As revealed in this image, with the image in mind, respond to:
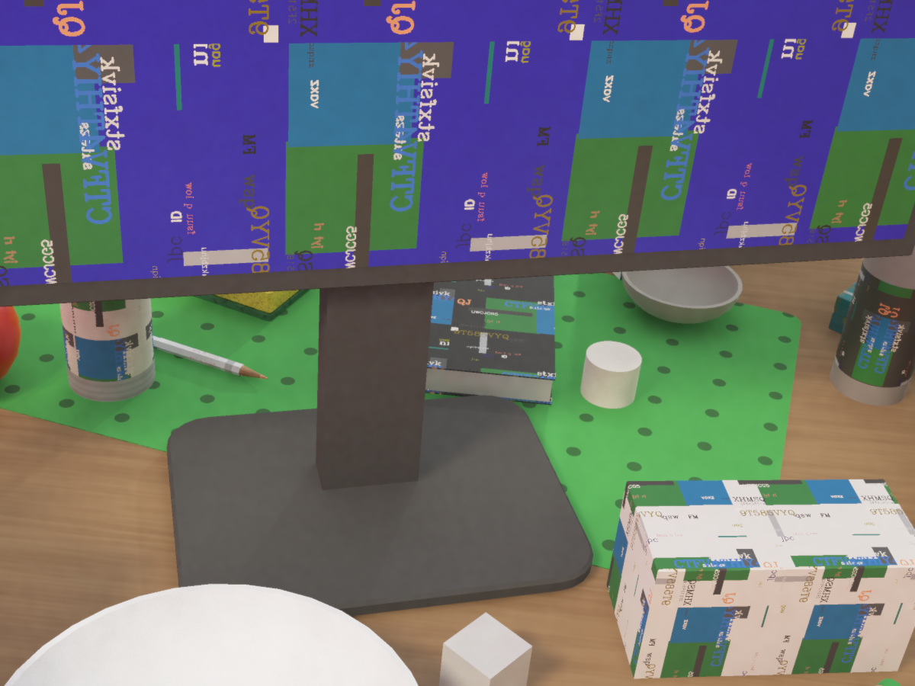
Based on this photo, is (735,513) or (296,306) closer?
(735,513)

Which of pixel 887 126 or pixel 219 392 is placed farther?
pixel 219 392

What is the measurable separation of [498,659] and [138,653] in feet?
0.54

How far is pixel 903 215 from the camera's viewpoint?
2.237 feet

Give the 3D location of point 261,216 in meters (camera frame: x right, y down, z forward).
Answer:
(-0.092, -0.059, 0.588)

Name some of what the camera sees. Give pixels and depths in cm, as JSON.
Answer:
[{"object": "cylinder", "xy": [611, 374], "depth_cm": 79.3}, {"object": "monitor", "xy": [414, 197], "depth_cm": 60.2}]

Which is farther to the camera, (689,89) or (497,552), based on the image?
(497,552)

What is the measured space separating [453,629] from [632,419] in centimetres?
22.3

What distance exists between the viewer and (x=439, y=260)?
2.051ft

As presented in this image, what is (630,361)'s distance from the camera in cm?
80.3

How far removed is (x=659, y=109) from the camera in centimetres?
60.9

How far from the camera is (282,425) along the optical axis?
0.75 m

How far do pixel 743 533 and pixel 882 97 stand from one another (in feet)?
0.77

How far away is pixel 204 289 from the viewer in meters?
0.60

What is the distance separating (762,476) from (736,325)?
0.581 feet

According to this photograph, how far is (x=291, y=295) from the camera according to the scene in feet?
2.88

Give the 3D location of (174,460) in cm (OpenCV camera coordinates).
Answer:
(-16.1, 6.7, 71.3)

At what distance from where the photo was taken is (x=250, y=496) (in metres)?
0.69
